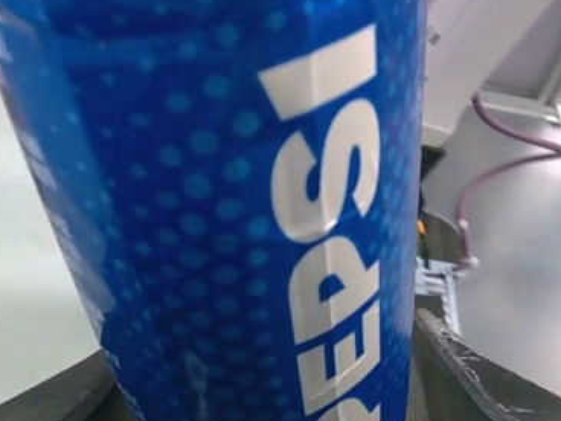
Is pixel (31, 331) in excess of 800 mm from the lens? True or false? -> False.
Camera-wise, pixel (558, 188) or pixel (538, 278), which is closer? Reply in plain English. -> Pixel (538, 278) is nearer.
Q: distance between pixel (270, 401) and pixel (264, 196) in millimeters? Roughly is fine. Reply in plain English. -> Estimated: 30 mm.
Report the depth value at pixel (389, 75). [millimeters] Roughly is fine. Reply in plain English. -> Around 63 mm.
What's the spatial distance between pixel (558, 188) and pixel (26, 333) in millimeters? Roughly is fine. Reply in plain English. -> 563 mm
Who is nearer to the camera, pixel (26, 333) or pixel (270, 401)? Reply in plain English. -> Pixel (270, 401) is in front.
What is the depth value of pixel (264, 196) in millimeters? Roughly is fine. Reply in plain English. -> It's 60 mm away.
